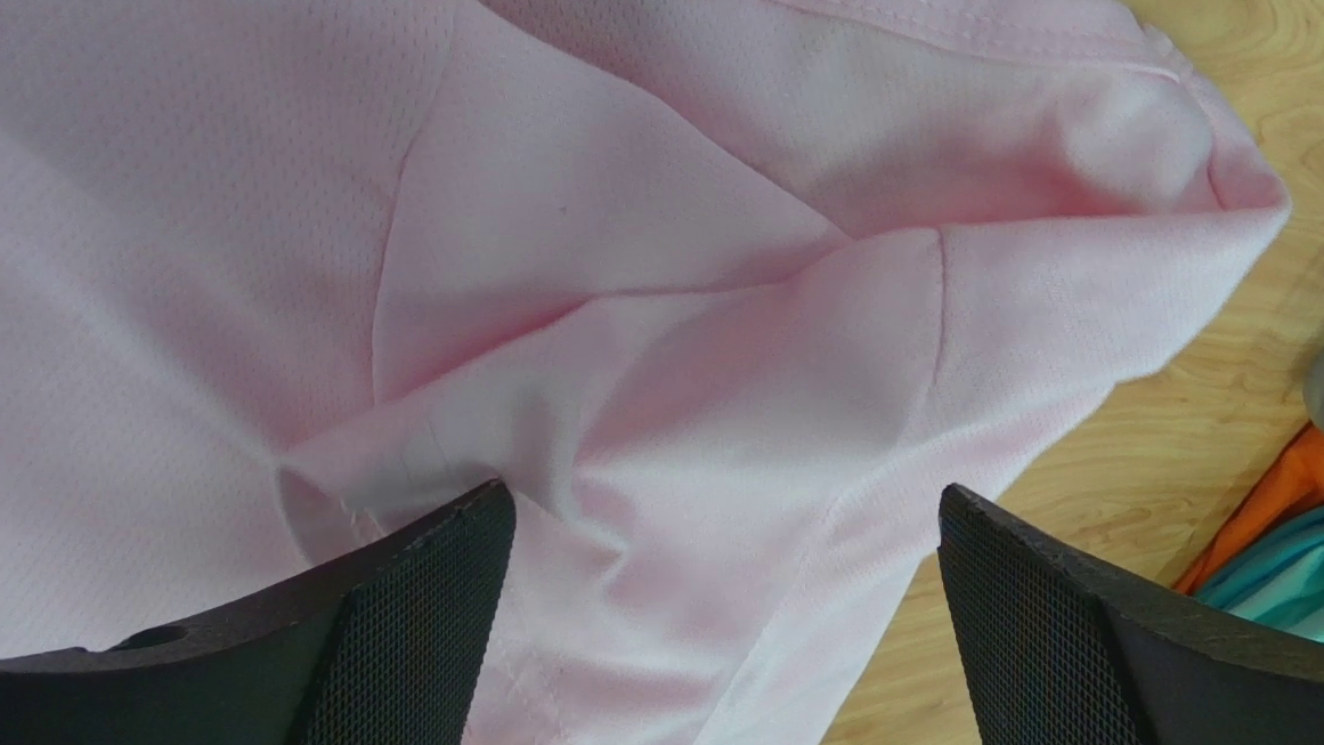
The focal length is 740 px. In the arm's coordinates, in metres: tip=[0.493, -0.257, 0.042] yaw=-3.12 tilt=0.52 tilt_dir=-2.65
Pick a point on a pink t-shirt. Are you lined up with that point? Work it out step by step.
Pink t-shirt: pixel (674, 409)
Where the gripper would land: (716, 480)
Gap right in the picture ≈ -0.007 m
Gap up in the picture ≈ 0.017 m
Picture right, in the arm's axes = (cos(yaw), sin(yaw)) = (cos(-3.12), sin(-3.12)) = (-1.000, -0.022)
Picture up, in the arm's axes = (-sin(yaw), cos(yaw)) = (0.022, -1.000)
Move = gap right · picture right + gap up · picture up = -0.007 · (-1.000, -0.022) + 0.017 · (0.022, -1.000) = (0.007, -0.017) m
New position = tip + move = (0.493, -0.257) + (0.007, -0.017) = (0.500, -0.274) m
Distance to move = √(0.007² + (-0.017)²) = 0.018 m
Lined up (within 0.02 m)? 0.018 < 0.02, so yes
